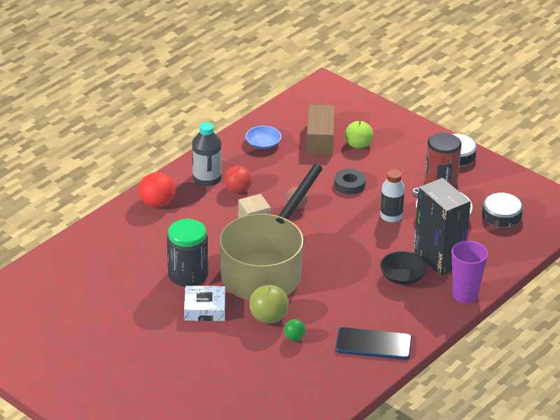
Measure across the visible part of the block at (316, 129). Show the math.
True size ≈ 5.8 cm
Opposite edges: (307, 129), (333, 130)
Size in pixels = √((333 − 307)² + (130 − 129)²) = 26 px
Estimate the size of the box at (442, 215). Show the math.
True size ≈ 19.4 cm
Opposite edges: (438, 273), (445, 180)
Size in pixels = √((445 − 438)² + (273 − 180)²) = 93 px
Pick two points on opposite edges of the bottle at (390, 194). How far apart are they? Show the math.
True size ≈ 4.7 cm
Opposite edges: (381, 194), (403, 196)
Size in pixels = √((403 − 381)² + (196 − 194)²) = 22 px
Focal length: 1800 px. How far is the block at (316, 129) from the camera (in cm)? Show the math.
Depth = focal length × true size ÷ size in pixels = 1800 × 5.8 ÷ 26 = 401.5 cm
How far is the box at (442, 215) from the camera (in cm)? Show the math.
Depth = focal length × true size ÷ size in pixels = 1800 × 19.4 ÷ 93 = 375.5 cm
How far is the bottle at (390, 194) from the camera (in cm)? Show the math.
Depth = focal length × true size ÷ size in pixels = 1800 × 4.7 ÷ 22 = 384.5 cm
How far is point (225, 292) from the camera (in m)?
3.62
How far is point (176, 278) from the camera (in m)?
3.66
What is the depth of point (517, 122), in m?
5.21
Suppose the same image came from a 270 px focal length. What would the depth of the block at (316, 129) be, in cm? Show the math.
Depth = focal length × true size ÷ size in pixels = 270 × 5.8 ÷ 26 = 60.2 cm
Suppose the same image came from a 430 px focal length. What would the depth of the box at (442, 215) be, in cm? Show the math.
Depth = focal length × true size ÷ size in pixels = 430 × 19.4 ÷ 93 = 89.7 cm
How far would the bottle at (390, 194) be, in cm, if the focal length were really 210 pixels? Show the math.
Depth = focal length × true size ÷ size in pixels = 210 × 4.7 ÷ 22 = 44.9 cm
